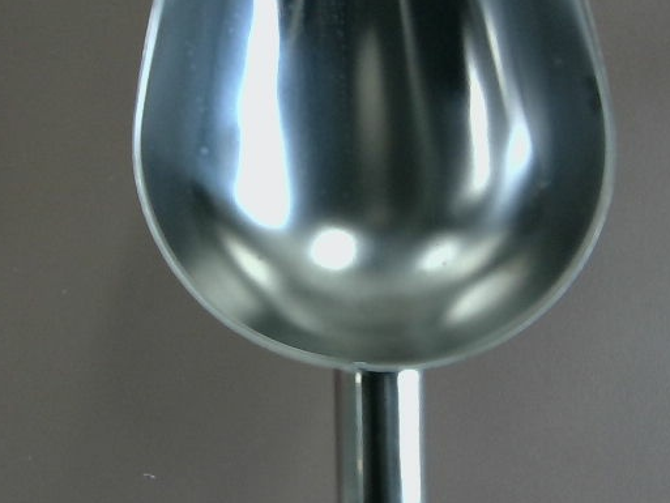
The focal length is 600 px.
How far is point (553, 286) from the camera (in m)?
0.15
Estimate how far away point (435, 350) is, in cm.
13.9
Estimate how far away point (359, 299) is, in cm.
15.5
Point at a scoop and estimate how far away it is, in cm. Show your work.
Pixel: (371, 157)
Edge pixels: (158, 245), (592, 245)
Size in the image = 592 - 158 = 434 px
Real size ≈ 11.2 cm
Depth = focal length * real size / size in the image = 600 * 11.2 / 434 = 15.5 cm
